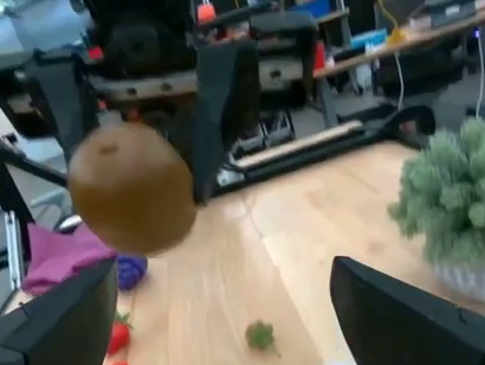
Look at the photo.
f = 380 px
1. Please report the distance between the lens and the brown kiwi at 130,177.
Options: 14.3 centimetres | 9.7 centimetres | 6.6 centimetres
14.3 centimetres
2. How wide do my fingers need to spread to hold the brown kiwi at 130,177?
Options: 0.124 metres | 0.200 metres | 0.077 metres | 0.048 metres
0.048 metres
